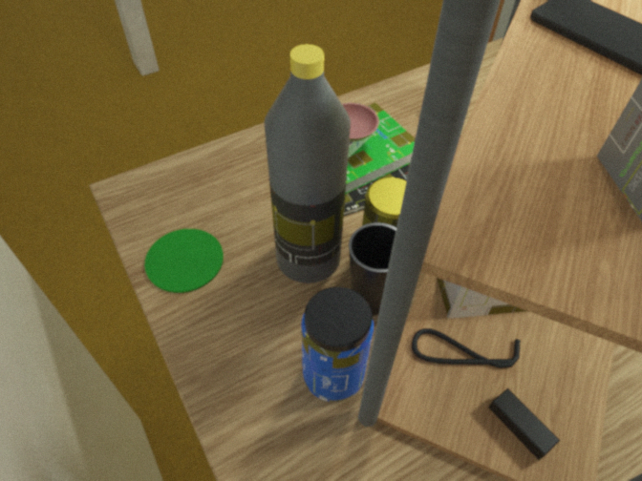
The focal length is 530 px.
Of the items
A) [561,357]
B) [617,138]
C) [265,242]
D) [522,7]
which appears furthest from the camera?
[265,242]

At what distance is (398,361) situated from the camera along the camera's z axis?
2.024 ft

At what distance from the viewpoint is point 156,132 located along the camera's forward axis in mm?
2149

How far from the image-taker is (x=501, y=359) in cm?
61.3

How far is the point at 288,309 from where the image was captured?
0.67 m

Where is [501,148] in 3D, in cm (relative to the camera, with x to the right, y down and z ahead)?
(13.9, -7.1, 40.8)

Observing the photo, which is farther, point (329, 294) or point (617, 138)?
point (329, 294)

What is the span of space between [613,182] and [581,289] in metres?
0.11

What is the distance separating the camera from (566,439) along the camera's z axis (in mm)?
565

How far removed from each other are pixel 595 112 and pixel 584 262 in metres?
0.16

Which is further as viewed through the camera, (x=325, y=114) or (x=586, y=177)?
(x=325, y=114)

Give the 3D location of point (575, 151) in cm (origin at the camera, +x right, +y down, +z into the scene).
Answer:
(19.6, -6.9, 40.7)

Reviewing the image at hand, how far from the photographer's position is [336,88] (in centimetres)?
234.3

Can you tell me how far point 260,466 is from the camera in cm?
55.5

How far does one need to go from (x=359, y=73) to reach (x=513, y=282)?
222.3cm

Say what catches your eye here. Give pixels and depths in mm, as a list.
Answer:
- block (524, 424): 554 mm
- phone (611, 34): 492 mm
- cup (373, 255): 649 mm

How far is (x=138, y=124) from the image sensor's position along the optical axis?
85.66 inches

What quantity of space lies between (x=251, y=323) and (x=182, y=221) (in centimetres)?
19.6
